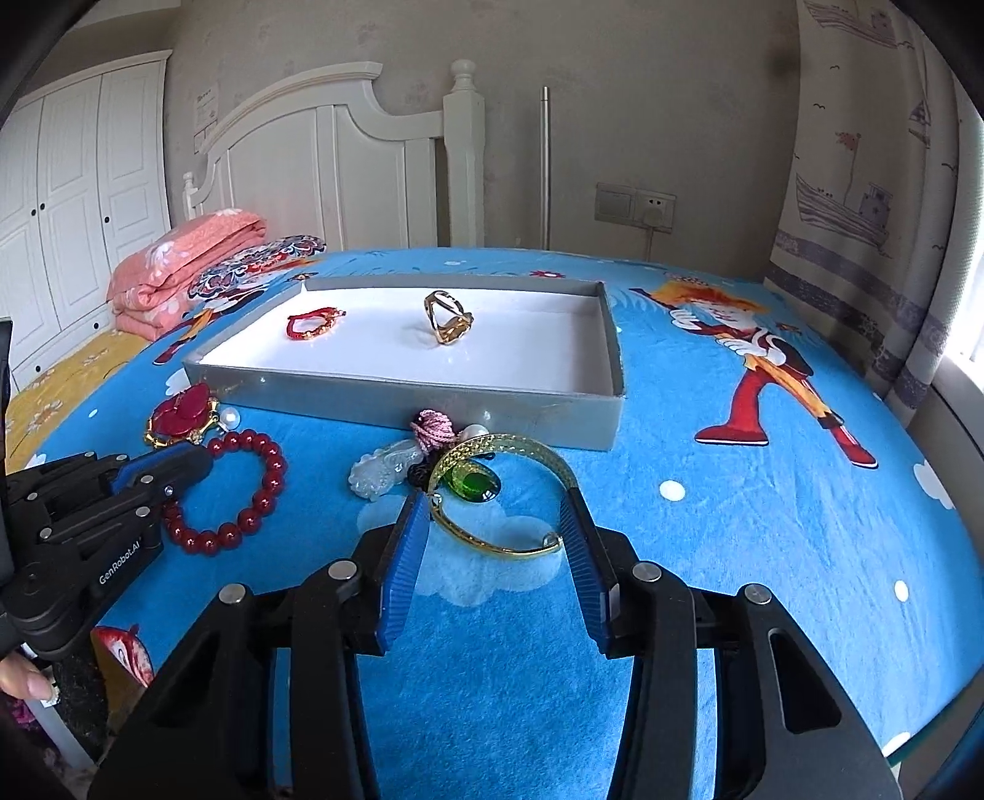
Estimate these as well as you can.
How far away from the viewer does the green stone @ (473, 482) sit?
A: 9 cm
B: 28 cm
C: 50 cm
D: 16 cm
D: 16 cm
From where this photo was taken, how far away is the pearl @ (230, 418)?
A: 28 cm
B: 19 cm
B: 19 cm
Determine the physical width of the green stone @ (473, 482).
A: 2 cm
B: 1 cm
A: 2 cm
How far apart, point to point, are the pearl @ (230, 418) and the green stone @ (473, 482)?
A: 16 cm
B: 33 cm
A: 16 cm
